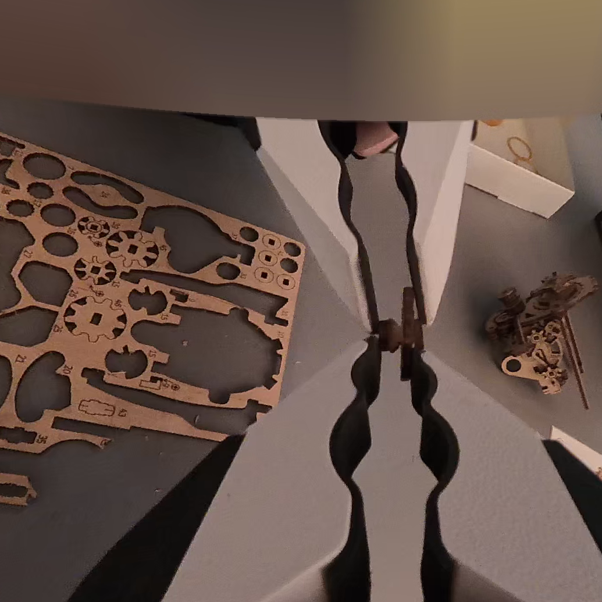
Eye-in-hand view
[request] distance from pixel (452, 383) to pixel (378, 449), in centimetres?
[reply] It's about 15.1 centimetres.
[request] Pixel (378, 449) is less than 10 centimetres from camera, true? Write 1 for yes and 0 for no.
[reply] 0
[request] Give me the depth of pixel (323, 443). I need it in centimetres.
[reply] I'd say 9.0 centimetres.
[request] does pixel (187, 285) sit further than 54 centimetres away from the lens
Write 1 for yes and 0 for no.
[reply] 0
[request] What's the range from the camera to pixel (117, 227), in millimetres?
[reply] 266 millimetres.
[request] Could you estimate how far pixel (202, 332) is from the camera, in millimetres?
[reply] About 251 millimetres from the camera.
